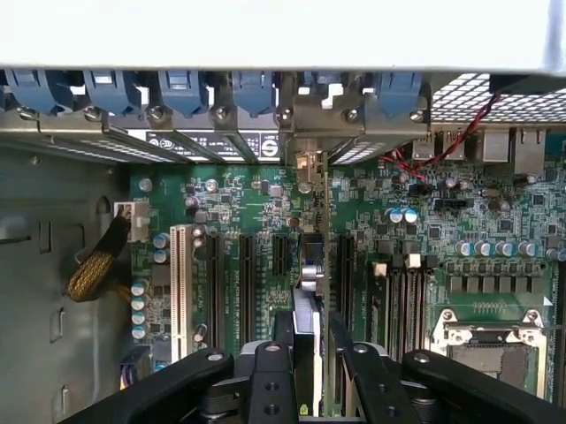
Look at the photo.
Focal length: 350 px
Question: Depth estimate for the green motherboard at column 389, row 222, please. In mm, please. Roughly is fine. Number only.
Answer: 219

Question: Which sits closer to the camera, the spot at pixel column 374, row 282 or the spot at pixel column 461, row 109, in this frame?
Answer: spot at pixel column 461, row 109

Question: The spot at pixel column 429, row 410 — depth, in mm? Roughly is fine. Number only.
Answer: 94

